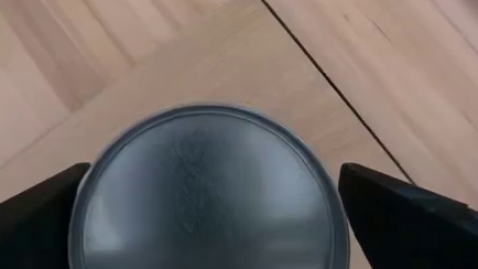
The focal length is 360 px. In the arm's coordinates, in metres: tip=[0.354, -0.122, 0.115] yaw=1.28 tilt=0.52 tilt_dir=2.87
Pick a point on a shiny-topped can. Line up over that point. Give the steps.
Shiny-topped can: at (208, 222)
Where the gripper would land: (223, 175)
Error right in the picture ≈ -0.006 m
Error up in the picture ≈ -0.011 m
Picture right, in the arm's axes = (cos(yaw), sin(yaw)) = (cos(1.28), sin(1.28)) = (0.287, 0.958)
Picture up, in the arm's axes = (-sin(yaw), cos(yaw)) = (-0.958, 0.287)
Move = error right × picture right + error up × picture up = -0.006 × (0.287, 0.958) + (-0.011) × (-0.958, 0.287) = (0.009, -0.009) m
Target = tip + move = (0.354, -0.122) + (0.009, -0.009) = (0.363, -0.131) m
Length of the move = √(0.009² + (-0.009)²) = 0.013 m
Lined up to begin with (within 0.02 m)? 0.013 < 0.02, so yes
